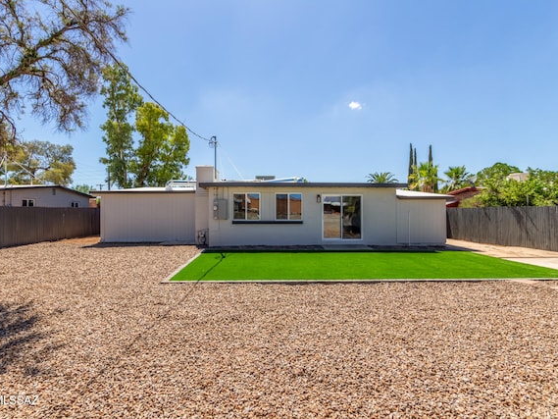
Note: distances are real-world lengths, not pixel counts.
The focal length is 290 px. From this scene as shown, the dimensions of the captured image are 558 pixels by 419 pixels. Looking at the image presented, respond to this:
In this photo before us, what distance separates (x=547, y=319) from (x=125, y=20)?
406 inches

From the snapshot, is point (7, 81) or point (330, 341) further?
point (7, 81)

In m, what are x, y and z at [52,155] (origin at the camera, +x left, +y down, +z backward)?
(30.83, -7.32, -38.19)

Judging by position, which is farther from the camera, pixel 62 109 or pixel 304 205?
pixel 304 205

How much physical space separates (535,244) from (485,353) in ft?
40.8

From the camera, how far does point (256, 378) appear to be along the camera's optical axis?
9.13 ft

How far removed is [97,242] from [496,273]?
1574 centimetres

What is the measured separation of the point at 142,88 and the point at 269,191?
19.2 feet

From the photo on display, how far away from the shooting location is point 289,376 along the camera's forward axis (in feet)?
9.30

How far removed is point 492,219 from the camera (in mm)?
14402

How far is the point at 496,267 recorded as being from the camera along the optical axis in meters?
8.36

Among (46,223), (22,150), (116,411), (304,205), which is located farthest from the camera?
(46,223)

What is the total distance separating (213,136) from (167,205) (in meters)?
4.75

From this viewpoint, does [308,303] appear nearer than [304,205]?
Yes

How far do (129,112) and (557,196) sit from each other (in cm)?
2856

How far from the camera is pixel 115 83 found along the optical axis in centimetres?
2236

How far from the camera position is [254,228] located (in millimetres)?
12211

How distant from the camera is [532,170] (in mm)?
25818

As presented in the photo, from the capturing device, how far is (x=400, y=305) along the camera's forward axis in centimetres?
501

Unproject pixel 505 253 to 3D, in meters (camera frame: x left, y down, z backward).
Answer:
(-8.60, 1.68, -11.34)

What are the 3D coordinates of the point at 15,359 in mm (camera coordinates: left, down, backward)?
(2904, 1651, -3075)

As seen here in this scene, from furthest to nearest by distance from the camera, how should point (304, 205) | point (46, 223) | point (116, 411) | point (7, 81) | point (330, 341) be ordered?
point (46, 223) > point (304, 205) > point (7, 81) > point (330, 341) > point (116, 411)

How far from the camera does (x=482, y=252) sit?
1157 cm
